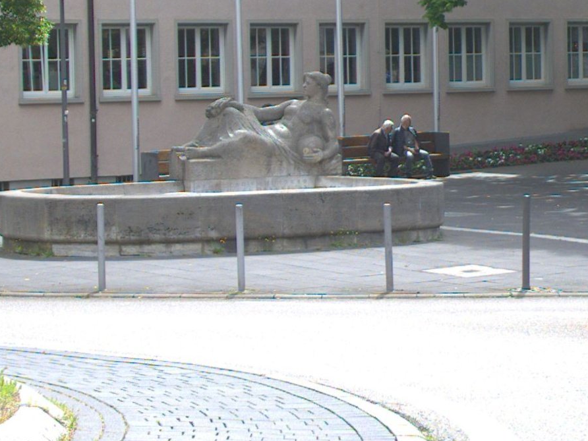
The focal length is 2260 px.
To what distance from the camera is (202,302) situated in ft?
77.6

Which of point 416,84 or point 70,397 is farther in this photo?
point 416,84

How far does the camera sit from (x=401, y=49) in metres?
51.8

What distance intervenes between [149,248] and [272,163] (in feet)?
15.3

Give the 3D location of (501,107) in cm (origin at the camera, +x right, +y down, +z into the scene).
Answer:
(494, -268, 5370)

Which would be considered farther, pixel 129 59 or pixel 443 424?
pixel 129 59

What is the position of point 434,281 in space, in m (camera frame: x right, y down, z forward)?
(1.57, 0.67, 25.23)

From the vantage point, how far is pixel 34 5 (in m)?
36.9

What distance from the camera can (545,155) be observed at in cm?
4961

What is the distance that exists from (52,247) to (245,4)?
21184mm

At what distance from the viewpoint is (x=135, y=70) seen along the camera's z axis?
1886 inches

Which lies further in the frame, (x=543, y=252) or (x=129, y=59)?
(x=129, y=59)

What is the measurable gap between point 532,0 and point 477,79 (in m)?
2.46

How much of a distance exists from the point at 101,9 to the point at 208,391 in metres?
33.0

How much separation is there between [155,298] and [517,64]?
30.7 meters

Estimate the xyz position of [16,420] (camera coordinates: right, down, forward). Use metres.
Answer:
(-1.45, 1.03, 11.81)

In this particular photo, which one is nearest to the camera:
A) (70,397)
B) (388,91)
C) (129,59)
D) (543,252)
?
(70,397)

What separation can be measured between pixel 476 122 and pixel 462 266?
27.0 m

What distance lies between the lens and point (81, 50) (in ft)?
137

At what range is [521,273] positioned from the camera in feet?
84.8

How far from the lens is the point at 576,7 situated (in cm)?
5491

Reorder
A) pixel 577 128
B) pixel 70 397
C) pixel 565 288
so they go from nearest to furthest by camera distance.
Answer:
pixel 70 397, pixel 565 288, pixel 577 128

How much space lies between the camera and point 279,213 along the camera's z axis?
28056 mm
